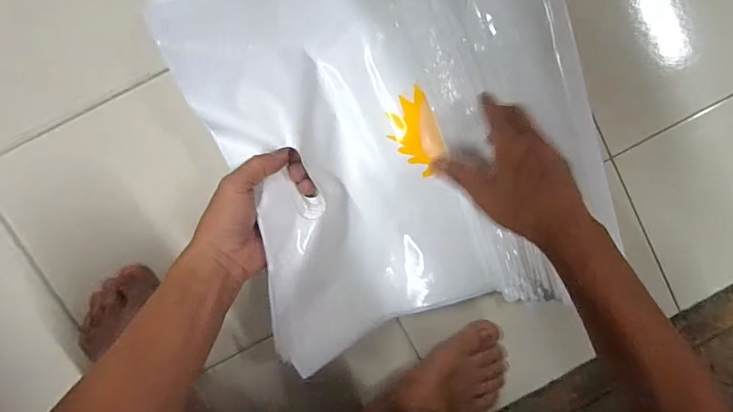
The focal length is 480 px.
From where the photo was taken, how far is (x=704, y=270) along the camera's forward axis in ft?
1.774

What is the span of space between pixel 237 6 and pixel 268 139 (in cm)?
12.0

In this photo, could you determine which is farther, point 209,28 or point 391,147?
point 391,147

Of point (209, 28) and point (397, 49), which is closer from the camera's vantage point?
point (209, 28)

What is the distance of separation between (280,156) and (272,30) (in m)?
0.117

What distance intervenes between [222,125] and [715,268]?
57.7 centimetres

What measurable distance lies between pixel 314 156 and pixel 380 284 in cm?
15.7

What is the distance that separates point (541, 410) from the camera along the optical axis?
54.4 cm

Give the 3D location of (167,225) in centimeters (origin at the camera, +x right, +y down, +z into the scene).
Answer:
(-21.1, 1.9, 56.3)

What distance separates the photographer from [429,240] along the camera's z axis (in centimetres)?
52.5

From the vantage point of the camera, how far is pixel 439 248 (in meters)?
0.524

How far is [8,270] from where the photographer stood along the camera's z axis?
56.5 centimetres

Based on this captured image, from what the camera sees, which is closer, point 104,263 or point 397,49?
point 397,49

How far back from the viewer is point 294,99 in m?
0.457

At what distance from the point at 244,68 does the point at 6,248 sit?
12.75 inches

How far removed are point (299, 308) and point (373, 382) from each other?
0.171 meters

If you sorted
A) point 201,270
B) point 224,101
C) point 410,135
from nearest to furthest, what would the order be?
1. point 201,270
2. point 224,101
3. point 410,135

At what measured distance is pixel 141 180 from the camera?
1.827 ft

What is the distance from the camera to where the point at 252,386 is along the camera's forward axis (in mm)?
566

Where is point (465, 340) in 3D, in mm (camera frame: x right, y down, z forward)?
(113, 150, 540)

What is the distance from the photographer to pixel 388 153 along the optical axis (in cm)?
51.1

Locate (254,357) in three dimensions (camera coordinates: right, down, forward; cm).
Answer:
(-12.0, 16.6, 57.3)

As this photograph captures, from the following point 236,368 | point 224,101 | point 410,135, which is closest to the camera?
point 224,101
